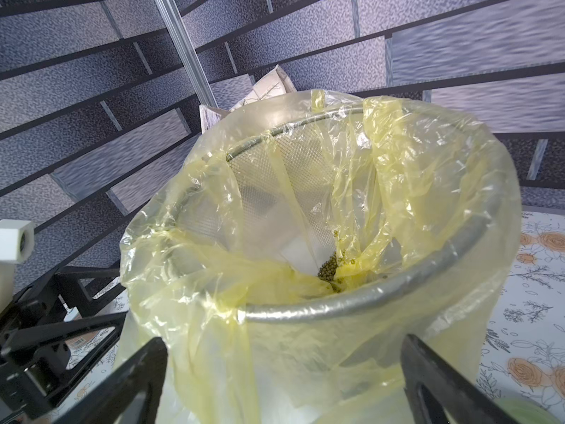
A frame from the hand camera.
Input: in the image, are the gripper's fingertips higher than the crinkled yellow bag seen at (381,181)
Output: no
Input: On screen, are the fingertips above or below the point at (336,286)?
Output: below
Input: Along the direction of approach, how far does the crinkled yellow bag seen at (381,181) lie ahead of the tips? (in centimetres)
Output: around 16.5 centimeters
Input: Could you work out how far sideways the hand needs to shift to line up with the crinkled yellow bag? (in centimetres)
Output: 10.0 centimeters to the right
